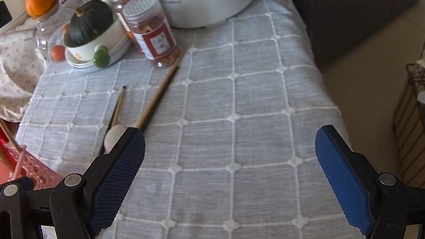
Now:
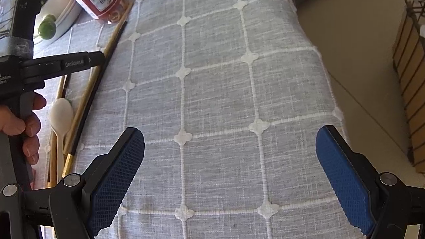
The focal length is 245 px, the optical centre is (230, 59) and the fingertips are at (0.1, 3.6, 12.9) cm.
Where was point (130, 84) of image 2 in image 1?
[184, 121]
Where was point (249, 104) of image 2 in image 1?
[288, 145]
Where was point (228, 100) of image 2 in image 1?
[272, 141]
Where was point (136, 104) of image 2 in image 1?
[190, 137]
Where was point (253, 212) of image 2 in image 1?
[289, 223]
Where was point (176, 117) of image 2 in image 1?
[227, 151]
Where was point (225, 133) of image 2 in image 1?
[269, 165]
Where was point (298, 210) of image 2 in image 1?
[323, 220]
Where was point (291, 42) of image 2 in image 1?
[321, 102]
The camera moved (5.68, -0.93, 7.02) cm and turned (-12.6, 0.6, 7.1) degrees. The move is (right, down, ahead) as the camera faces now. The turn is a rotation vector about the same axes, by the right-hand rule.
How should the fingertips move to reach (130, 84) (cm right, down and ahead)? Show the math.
Match in image 1: (184, 121)
Lens distortion: too large to triangulate
Depth by eye ≈ 26.8 cm
Right of the camera ≈ -11.7 cm
Down from the camera ≈ 2.9 cm
Offset = (right, down, depth) - fingertips = (-11.7, 2.9, 26.8) - (0.1, 3.6, 12.9) = (-11.8, -0.7, 13.9) cm
If I closed now, would that point be between the fingertips? no
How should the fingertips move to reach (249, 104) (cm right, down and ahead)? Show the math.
Match in image 1: (288, 145)
Lens distortion: too large to triangulate
Depth by eye ≈ 21.5 cm
Right of the camera ≈ 1.6 cm
Down from the camera ≈ 4.1 cm
Offset = (right, down, depth) - fingertips = (1.6, 4.1, 21.5) - (0.1, 3.6, 12.9) = (1.5, 0.5, 8.6) cm
If I closed now, would that point be between the fingertips? no
